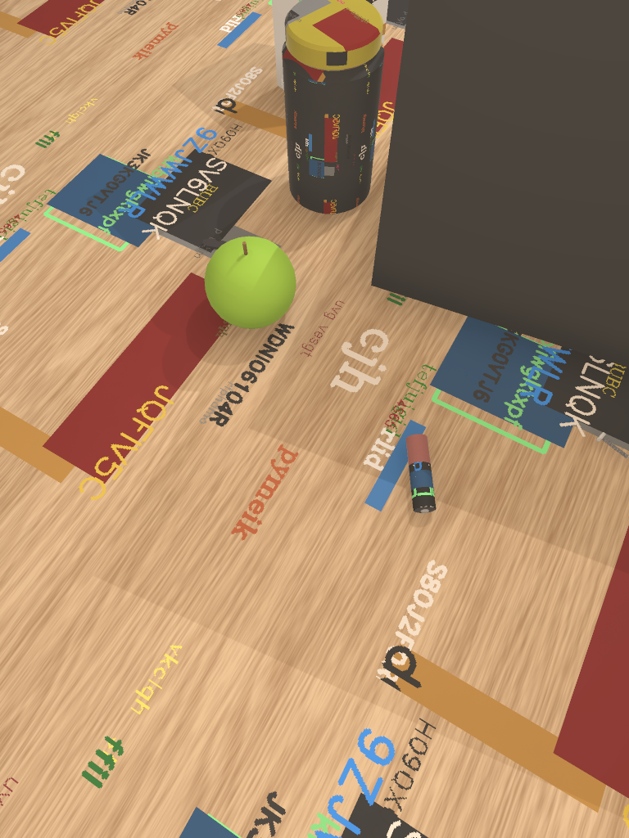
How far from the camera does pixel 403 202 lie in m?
0.36

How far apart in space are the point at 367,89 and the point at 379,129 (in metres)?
0.15

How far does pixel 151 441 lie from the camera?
38.1 centimetres

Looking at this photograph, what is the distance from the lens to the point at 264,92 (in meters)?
0.54

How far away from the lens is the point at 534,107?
0.28 metres

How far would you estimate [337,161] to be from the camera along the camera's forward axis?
1.376 ft

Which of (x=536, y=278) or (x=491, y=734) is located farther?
(x=536, y=278)

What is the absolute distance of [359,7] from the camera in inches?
14.48

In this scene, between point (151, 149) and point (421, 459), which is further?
point (151, 149)

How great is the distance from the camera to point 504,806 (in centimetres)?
28.9

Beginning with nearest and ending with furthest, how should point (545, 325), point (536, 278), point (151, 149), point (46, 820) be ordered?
1. point (46, 820)
2. point (536, 278)
3. point (545, 325)
4. point (151, 149)

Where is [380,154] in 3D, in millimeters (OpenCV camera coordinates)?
(60, -241, 505)

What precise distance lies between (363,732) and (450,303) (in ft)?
0.97

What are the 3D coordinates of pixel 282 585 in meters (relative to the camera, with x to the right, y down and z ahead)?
(-0.019, 0.101, 0.338)

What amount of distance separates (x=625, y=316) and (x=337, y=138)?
0.770ft

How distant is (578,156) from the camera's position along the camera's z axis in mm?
289

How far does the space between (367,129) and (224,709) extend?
39.7cm

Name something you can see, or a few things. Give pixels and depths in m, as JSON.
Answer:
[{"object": "bolt", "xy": [612, 445], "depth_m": 0.373}]
